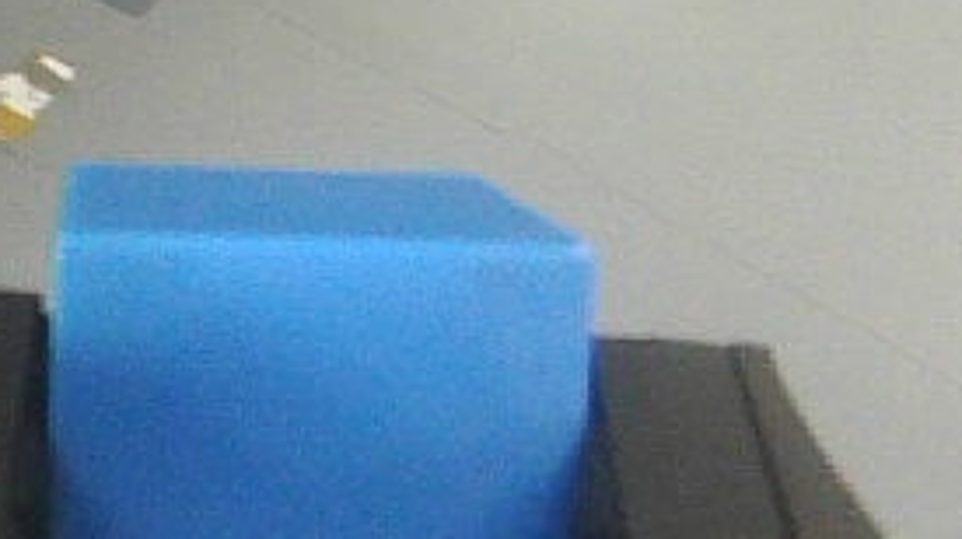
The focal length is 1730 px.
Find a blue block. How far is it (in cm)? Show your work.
Pixel: (320, 376)
Edges: (58, 469), (576, 476)
Span in the image = √((576 - 58)² + (476 - 469)²) = 518 px
Real span ≈ 3.3 cm
Distance = focal length × real span / span in the image = 1730 × 3.3 / 518 = 11.0 cm
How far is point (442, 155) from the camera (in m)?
1.450
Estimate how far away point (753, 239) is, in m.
1.452
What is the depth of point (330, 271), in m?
0.108
